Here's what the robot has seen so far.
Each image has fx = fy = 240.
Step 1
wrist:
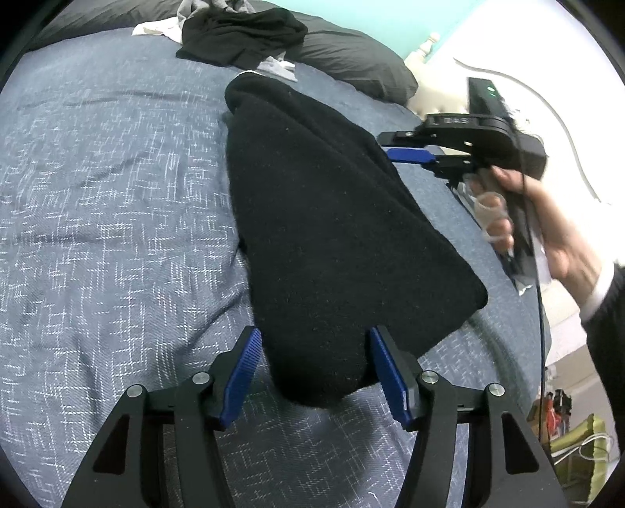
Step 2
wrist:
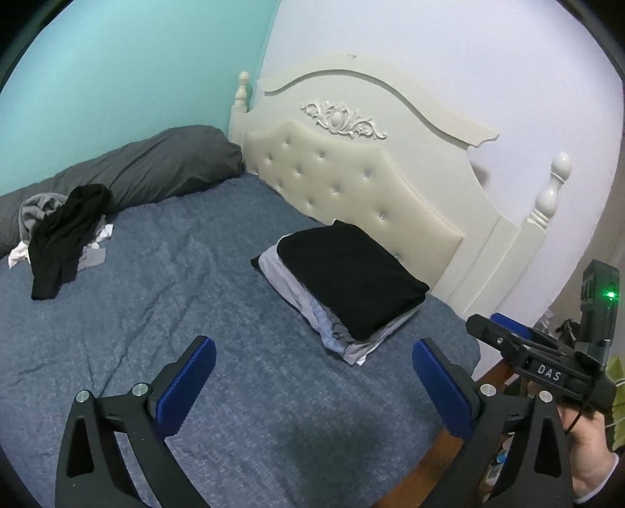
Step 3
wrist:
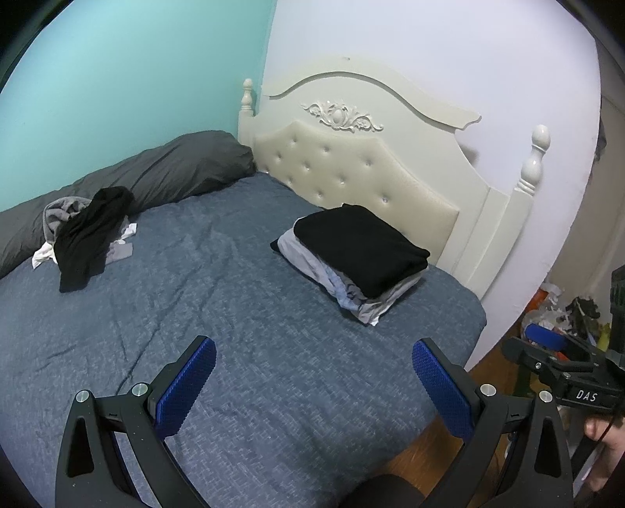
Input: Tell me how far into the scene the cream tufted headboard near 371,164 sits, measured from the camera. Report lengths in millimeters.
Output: I'd say 746 mm.
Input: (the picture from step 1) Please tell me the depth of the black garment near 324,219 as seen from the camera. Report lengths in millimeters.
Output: It's about 161 mm away.
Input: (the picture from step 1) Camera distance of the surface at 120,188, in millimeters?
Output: I'd say 135 mm.
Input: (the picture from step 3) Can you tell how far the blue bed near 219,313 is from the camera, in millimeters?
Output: 536 mm from the camera.
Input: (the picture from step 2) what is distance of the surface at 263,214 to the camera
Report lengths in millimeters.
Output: Roughly 864 mm.
